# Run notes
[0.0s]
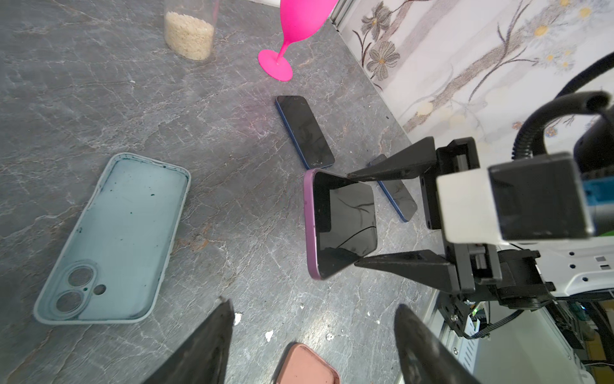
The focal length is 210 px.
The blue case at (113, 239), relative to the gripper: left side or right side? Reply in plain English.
With the gripper as reference, the blue case at (113, 239) sits to the left.
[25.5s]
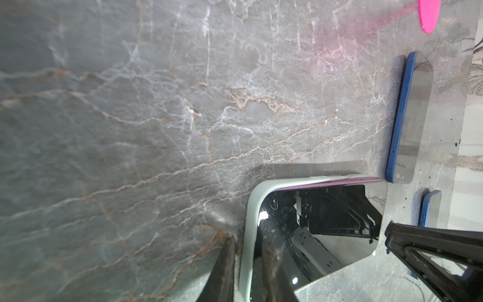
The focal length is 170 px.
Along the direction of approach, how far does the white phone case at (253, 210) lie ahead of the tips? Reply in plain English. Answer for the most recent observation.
Measured along the approach axis, the fingertips are short of the white phone case at (253, 210) by 1 cm.
